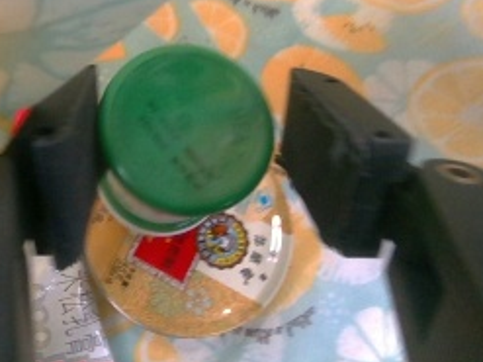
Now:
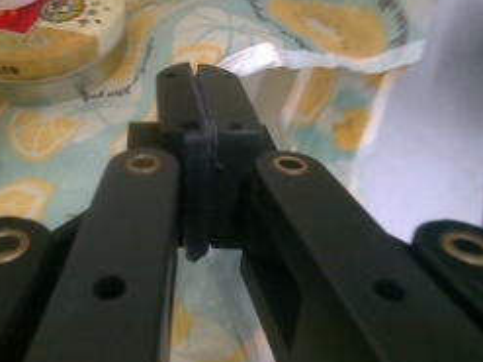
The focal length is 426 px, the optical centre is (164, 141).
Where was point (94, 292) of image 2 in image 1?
on the gripper
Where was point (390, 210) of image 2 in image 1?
out of view
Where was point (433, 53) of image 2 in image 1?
out of view
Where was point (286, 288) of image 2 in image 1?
on the gripper
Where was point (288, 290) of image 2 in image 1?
on the gripper
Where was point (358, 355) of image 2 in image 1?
on the gripper
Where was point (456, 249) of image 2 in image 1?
on the gripper
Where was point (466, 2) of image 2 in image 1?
out of view
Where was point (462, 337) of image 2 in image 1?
on the gripper
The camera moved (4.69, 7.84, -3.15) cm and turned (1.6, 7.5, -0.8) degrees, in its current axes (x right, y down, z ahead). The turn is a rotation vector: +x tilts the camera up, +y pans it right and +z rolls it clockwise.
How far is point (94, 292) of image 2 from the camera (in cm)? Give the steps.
In image 1: it moves with the camera, so can't triangulate
Estimated depth ~ 4.7 cm
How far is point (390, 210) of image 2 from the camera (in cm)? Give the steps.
In image 1: out of view, so can't triangulate
Estimated depth ~ 21.6 cm
